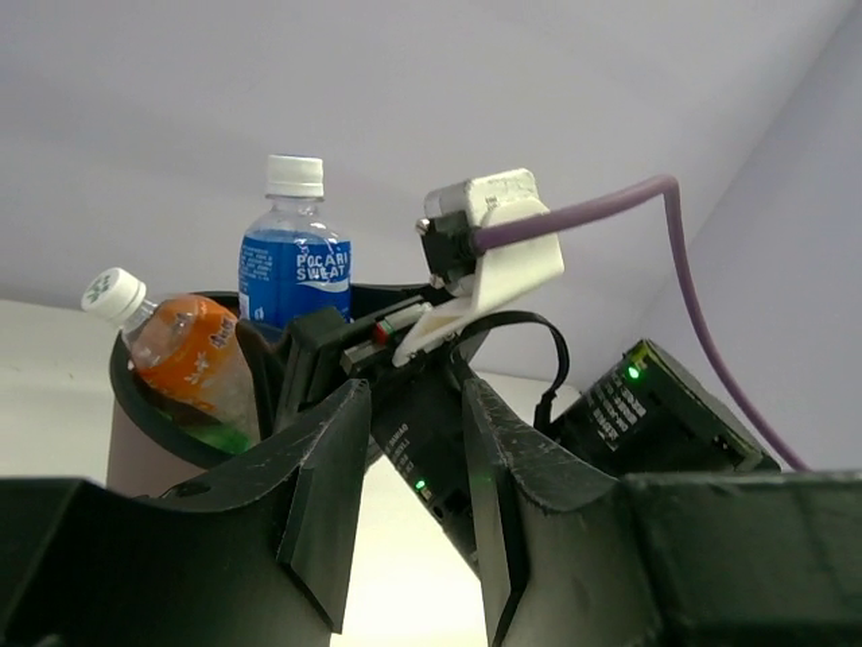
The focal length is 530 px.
To avoid the blue-labelled bottle at (294, 259), the gripper should sidestep right.
From the camera's view, the hand is located, with respect to the orange white-capped bottle at (181, 343), on the right.
